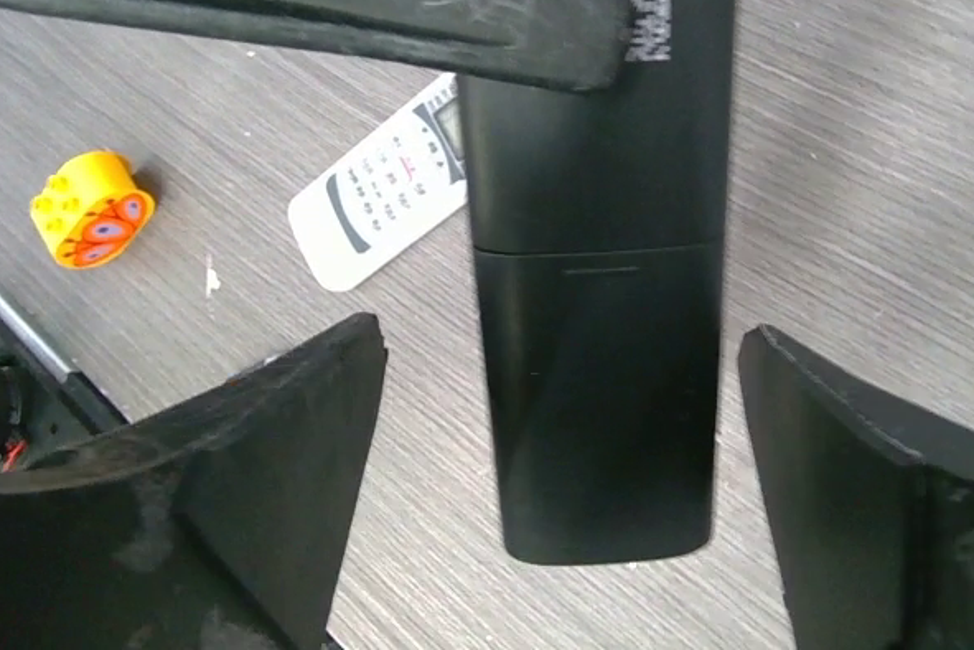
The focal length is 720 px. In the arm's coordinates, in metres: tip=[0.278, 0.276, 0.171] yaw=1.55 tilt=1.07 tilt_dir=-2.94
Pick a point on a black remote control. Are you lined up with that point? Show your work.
Black remote control: pixel (599, 353)
Spot straight below the gripper: (559, 336)
Offset right in the picture ≈ 0.021 m
Offset up in the picture ≈ -0.004 m
Picture right, in the arm's axes = (cos(yaw), sin(yaw)) = (cos(1.55), sin(1.55)) = (0.021, 1.000)
Picture up, in the arm's axes = (-sin(yaw), cos(yaw)) = (-1.000, 0.021)
Move = offset right × picture right + offset up × picture up = 0.021 × (0.021, 1.000) + (-0.004) × (-1.000, 0.021) = (0.004, 0.021) m
Target = tip + move = (0.278, 0.276) + (0.004, 0.021) = (0.282, 0.297) m
Distance to move = √(0.004² + 0.021²) = 0.021 m
Lined up (within 0.02 m)? 0.021 ≥ 0.02, so no
